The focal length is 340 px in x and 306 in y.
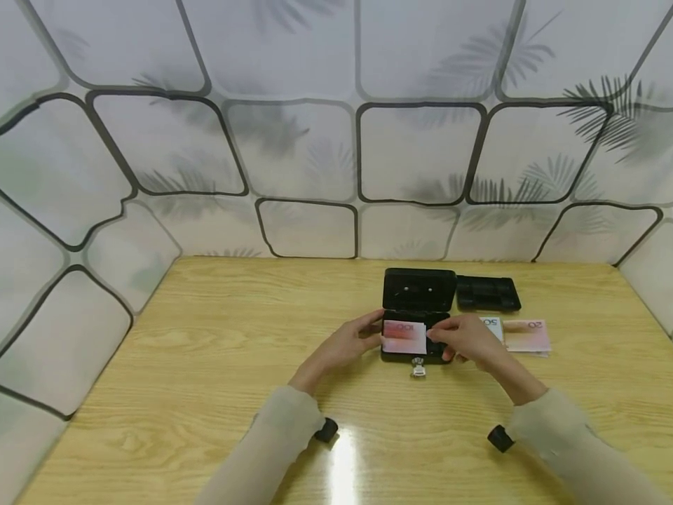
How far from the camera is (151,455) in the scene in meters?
0.490

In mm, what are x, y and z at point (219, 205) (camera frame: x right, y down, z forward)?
(-216, -97, 657)

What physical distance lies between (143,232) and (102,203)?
116mm

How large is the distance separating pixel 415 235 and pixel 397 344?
9.56 inches

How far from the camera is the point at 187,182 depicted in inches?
24.42

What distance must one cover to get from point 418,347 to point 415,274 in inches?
5.52

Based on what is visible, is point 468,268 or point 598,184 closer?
point 598,184

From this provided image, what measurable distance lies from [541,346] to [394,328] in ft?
0.846

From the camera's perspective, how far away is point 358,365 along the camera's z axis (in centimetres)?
56.4

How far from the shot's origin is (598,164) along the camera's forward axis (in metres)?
0.532

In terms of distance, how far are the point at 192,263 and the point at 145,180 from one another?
0.716ft

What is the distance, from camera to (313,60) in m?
0.437

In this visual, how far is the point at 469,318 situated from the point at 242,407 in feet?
1.240

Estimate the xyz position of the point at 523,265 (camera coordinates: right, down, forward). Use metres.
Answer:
(0.413, 0.033, 0.703)

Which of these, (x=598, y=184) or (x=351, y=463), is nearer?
(x=351, y=463)

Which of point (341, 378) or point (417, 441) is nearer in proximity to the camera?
point (417, 441)

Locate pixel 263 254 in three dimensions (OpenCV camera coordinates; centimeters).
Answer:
(-15.8, 0.4, 76.1)

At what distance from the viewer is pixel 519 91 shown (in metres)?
0.451

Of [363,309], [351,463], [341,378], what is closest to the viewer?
[351,463]

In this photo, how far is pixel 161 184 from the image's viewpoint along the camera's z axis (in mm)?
621

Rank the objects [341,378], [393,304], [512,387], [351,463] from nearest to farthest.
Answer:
[512,387] < [351,463] < [341,378] < [393,304]

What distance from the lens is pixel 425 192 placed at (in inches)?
22.95

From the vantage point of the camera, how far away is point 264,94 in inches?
18.90
